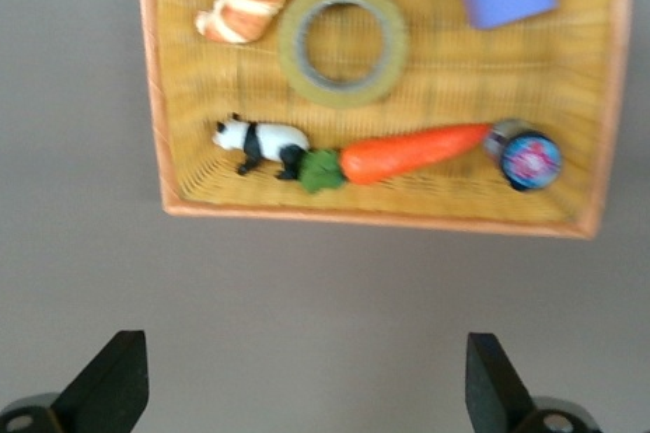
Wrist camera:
> which one's farther from the fingertips, the yellow-orange basket at (549, 69) or the tape? Format: JSON
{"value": "yellow-orange basket"}
> For moving the carrot to the tape, state the direction in the image: up or down. Format: JSON
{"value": "up"}
> Going by the photo, to move the yellow-orange basket at (549, 69) to where the toy panda is, would you go right or left? Format: JSON
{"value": "left"}
> Against the carrot, is the yellow-orange basket at (549, 69) positioned right or left in this shot? Format: JSON
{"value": "right"}
> To get the toy panda onto the yellow-orange basket at (549, 69), is the required image direction down or up? Format: JSON
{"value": "up"}
